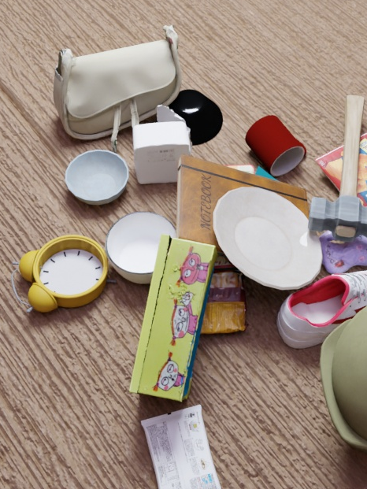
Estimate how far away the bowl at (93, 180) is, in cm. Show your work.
Endpoints: (64, 177), (129, 177)
Actual size: about 11.0 cm
Apparent size = 129 - 64 = 65 px
Focal length: about 720 px
Depth = focal length * actual size / apparent size = 720 * 11.0 / 65 = 121.8 cm
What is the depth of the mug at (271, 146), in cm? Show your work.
Endpoints: (253, 123), (295, 168)
Actual size: about 10.9 cm
Apparent size = sqrt((295 - 253)^2 + (168 - 123)^2) = 62 px
Depth = focal length * actual size / apparent size = 720 * 10.9 / 62 = 126.6 cm
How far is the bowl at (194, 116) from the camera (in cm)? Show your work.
Endpoints: (182, 90), (213, 138)
Actual size: about 10.5 cm
Apparent size = sqrt((213 - 182)^2 + (138 - 90)^2) = 57 px
Depth = focal length * actual size / apparent size = 720 * 10.5 / 57 = 132.6 cm
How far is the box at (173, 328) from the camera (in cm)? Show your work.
Endpoints: (188, 240), (157, 397)
Actual size: about 22.7 cm
Apparent size = sqrt((188 - 157)^2 + (397 - 240)^2) = 160 px
Depth = focal length * actual size / apparent size = 720 * 22.7 / 160 = 102.2 cm
